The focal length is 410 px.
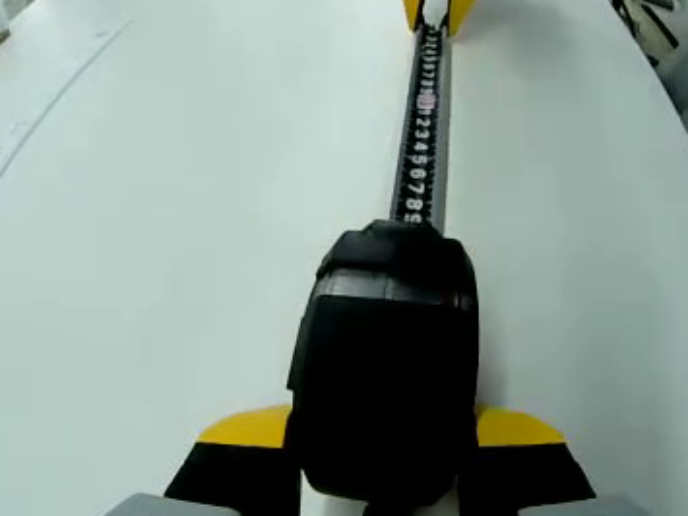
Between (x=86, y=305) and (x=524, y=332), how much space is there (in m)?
0.23

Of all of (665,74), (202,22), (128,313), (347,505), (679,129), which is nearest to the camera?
(347,505)

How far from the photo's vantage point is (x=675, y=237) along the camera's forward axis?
0.18 meters

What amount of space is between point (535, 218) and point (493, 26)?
220 mm

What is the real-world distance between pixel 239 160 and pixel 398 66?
0.14m

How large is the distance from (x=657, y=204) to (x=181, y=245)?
28.5 centimetres

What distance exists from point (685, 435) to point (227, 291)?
23.8 cm

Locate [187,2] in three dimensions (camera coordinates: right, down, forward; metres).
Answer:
(-0.210, -0.313, 0.420)

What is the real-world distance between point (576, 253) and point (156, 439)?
0.23m

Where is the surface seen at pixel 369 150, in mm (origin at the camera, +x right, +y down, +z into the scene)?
(15, -65, 240)

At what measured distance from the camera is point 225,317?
0.637ft

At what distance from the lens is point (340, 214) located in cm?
21.8

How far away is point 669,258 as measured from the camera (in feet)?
0.58

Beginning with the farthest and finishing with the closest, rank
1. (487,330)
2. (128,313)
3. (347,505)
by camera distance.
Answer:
1. (128,313)
2. (487,330)
3. (347,505)

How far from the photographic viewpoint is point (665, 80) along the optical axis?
25.9cm

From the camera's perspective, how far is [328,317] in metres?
0.09

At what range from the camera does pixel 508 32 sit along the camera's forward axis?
0.30 meters

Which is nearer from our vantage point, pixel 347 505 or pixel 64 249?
pixel 347 505

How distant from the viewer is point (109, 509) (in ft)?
0.48

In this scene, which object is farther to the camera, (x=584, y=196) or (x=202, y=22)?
(x=202, y=22)

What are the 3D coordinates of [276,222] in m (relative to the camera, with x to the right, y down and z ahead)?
(-0.037, -0.019, 0.220)

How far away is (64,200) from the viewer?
0.25 meters
